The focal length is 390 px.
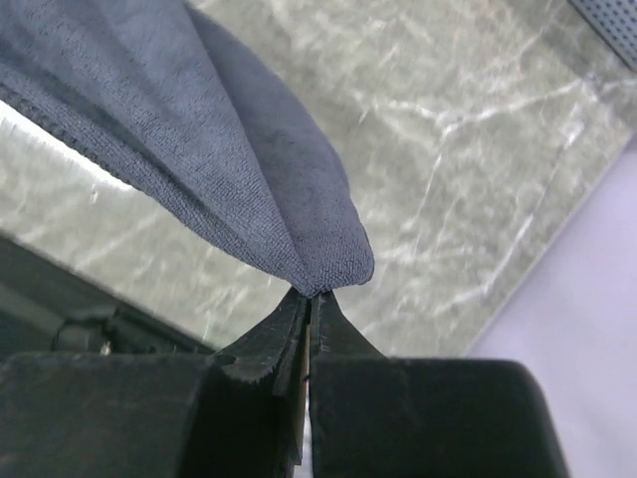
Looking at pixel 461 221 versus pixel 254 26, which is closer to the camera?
pixel 254 26

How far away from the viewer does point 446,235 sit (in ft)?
1.389

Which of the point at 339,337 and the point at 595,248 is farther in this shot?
the point at 595,248

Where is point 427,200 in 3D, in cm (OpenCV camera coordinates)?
(10.6, -3.8, 41.1)

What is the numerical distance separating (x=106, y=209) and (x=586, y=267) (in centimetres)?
49.6

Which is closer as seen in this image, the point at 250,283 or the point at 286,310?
the point at 286,310

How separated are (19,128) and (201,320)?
0.771ft

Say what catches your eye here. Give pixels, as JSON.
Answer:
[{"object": "towel", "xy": [199, 149]}]

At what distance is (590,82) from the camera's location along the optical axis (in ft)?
1.349

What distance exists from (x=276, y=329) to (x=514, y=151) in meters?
0.401

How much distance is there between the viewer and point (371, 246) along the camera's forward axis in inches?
16.23

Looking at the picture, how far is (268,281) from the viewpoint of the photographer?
15.84 inches

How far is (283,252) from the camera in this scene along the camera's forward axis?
0.138m

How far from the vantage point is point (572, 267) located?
43.5 cm

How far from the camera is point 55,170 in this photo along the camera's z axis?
34.8 centimetres

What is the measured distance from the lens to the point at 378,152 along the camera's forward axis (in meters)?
0.391

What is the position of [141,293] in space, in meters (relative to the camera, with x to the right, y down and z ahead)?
(-0.182, 0.055, 0.384)

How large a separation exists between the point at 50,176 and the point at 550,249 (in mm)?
522
